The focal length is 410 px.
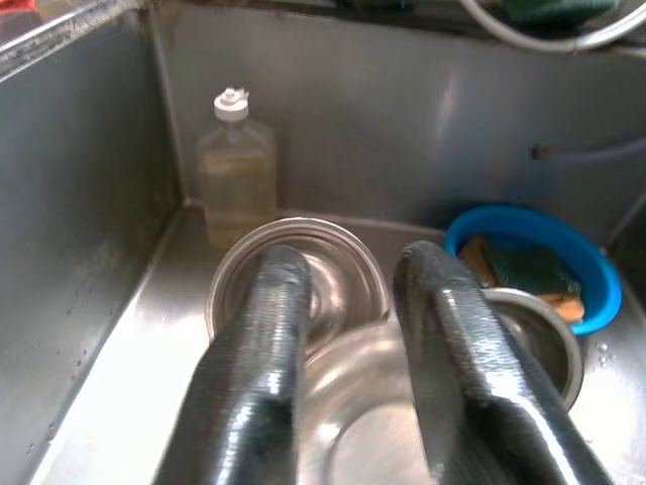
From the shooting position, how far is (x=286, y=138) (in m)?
0.403

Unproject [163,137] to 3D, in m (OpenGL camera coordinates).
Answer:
(-0.157, 0.102, -0.387)

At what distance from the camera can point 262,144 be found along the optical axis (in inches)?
14.35

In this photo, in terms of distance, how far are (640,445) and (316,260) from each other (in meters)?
0.297

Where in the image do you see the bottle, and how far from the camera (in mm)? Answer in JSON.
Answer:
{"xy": [234, 167], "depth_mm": 362}

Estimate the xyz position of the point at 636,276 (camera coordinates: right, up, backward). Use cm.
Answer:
(32.4, -3.5, -41.2)

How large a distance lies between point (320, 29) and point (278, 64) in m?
0.048

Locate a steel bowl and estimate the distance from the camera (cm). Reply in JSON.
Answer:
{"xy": [321, 288], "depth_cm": 35.0}

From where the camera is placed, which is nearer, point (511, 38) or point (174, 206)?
point (511, 38)

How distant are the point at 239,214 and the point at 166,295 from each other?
0.103 metres

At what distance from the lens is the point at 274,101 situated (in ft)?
1.241

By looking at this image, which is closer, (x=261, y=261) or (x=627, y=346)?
(x=261, y=261)

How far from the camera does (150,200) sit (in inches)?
14.87

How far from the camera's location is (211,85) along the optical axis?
373mm

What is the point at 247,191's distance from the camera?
38.1 centimetres

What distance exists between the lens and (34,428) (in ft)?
0.873

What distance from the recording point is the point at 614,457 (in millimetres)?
306

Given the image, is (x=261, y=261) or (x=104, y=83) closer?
(x=261, y=261)

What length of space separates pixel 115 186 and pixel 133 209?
1.37 inches
